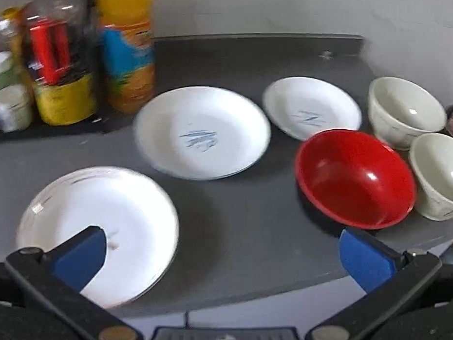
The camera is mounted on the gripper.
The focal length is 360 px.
camera range to the red-rimmed bowl @ (354, 182): 0.518m
the larger white plate @ (199, 133) physical width: 0.209m
the larger white plate @ (199, 133) camera range: 0.591m
